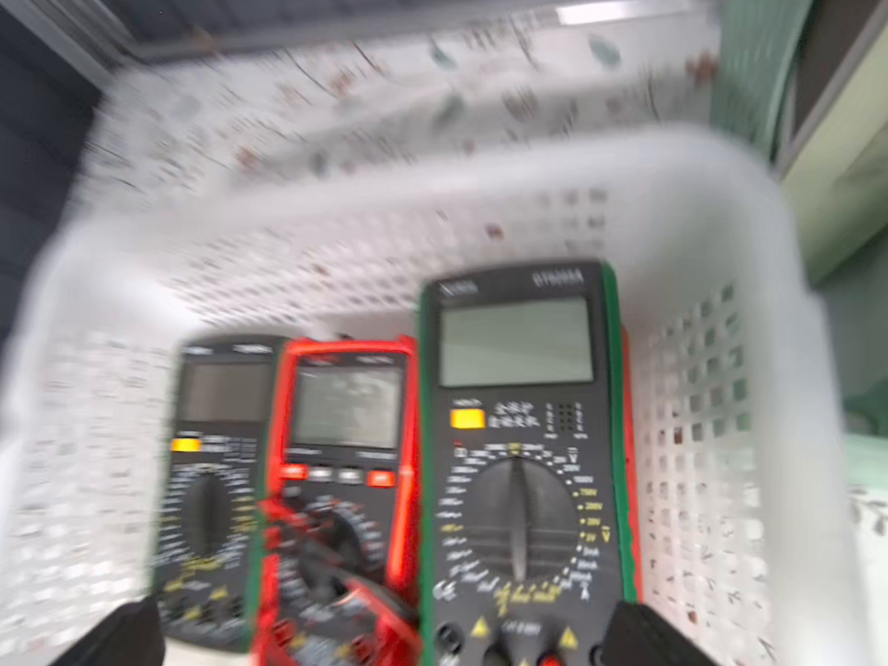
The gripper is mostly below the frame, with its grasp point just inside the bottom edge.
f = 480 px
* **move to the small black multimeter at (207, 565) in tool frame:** Left 106 mm, then down 136 mm, then forward 134 mm
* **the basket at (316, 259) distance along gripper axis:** 190 mm
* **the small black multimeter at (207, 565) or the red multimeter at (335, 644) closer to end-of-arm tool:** The red multimeter
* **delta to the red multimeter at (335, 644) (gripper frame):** Left 27 mm, then down 129 mm, then forward 85 mm
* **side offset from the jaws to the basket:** Left 41 mm
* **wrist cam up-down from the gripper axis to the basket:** Up 16 mm
